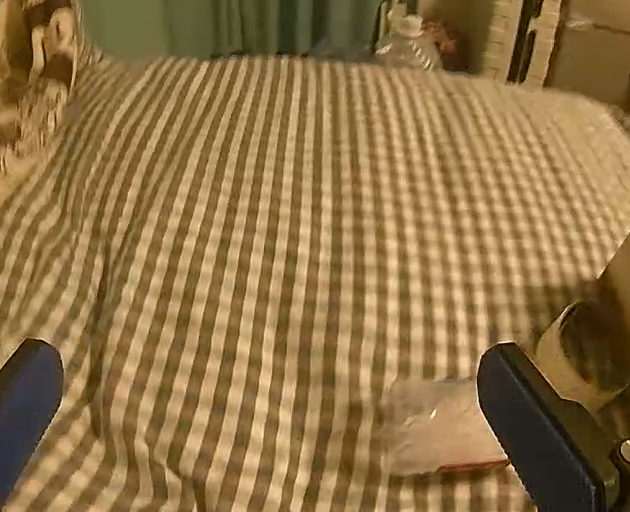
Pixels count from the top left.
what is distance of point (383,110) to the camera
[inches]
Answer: 21.9 in
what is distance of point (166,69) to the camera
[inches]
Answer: 24.8 in
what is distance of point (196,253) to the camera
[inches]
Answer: 15.7 in
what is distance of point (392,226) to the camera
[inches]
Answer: 17.2 in
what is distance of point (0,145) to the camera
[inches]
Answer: 15.2 in
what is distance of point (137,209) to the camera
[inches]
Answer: 16.8 in
